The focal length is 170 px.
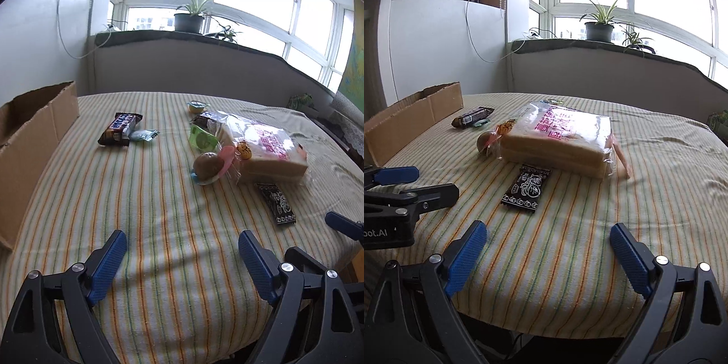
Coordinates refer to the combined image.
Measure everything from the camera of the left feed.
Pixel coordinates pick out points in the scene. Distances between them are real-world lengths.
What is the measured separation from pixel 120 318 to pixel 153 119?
9.61 inches

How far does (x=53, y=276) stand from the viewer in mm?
60

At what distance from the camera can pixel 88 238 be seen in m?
0.104

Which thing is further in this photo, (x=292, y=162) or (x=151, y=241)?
(x=292, y=162)

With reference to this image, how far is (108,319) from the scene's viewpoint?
2.71 inches

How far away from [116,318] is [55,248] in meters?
0.065

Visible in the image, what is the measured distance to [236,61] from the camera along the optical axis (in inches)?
24.86

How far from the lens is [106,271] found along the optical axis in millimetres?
76

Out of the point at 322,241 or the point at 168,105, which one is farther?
the point at 168,105

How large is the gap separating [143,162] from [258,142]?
117 mm

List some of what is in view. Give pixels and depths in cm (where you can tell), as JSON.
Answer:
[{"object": "green packet", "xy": [202, 138], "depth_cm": 19.1}, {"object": "black snack packet", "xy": [277, 204], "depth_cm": 14.0}, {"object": "striped tablecloth", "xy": [158, 196], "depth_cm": 14.1}, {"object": "dark chocolate bar", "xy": [120, 129], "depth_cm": 17.7}, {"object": "open cardboard box", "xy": [18, 156]}, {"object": "potted plant", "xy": [188, 16]}]

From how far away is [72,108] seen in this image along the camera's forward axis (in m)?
0.204

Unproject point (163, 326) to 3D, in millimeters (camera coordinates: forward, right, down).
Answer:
(73, -11, 82)

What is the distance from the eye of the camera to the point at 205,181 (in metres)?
0.156

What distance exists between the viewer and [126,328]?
0.221 feet

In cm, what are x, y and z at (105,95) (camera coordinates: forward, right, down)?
(31.2, -16.4, -18.7)

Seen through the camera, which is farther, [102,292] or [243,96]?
[243,96]

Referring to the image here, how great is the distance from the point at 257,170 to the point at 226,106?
23.7 centimetres
